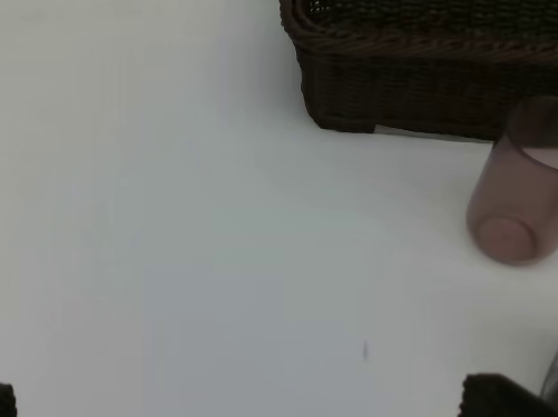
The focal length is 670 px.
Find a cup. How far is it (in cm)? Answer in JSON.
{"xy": [519, 206], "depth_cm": 41.7}
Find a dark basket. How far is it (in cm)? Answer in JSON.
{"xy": [432, 48], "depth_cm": 44.7}
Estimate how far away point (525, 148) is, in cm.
43.7
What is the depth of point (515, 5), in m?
0.594
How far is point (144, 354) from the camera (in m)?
0.411
